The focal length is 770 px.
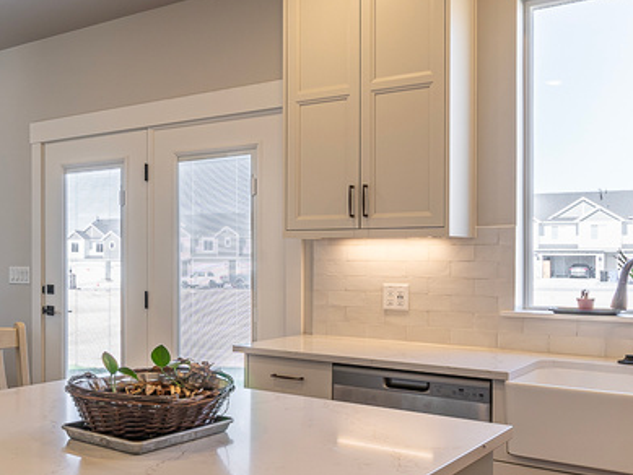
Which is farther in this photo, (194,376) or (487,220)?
(487,220)

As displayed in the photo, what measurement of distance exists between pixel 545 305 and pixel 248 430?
1976mm

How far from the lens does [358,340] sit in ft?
11.5

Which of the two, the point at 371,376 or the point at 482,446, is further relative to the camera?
the point at 371,376

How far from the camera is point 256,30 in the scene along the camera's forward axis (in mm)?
3820

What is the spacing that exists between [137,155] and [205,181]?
0.49 metres

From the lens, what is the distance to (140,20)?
13.8 feet

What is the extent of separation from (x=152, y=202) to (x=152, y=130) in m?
0.39

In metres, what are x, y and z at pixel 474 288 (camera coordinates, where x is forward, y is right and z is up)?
(3.37, 0.60, -0.21)

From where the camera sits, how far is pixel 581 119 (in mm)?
3351

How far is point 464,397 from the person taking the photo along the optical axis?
9.06 ft

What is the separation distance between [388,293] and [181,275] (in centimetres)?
110

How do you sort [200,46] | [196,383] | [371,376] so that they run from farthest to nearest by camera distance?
[200,46] > [371,376] > [196,383]

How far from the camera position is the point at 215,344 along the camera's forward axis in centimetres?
387

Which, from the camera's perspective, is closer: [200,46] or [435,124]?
[435,124]

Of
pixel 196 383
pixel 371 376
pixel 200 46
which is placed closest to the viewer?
pixel 196 383

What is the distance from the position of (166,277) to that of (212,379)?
245cm

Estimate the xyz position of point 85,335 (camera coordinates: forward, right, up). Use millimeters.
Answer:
(4337, -1354, -577)

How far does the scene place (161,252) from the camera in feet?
13.3

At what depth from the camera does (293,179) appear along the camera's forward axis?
3.41m

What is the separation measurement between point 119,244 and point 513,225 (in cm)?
206

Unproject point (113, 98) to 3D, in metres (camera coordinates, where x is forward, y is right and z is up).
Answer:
(4.27, -1.16, 0.79)

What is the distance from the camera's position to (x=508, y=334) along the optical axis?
129 inches
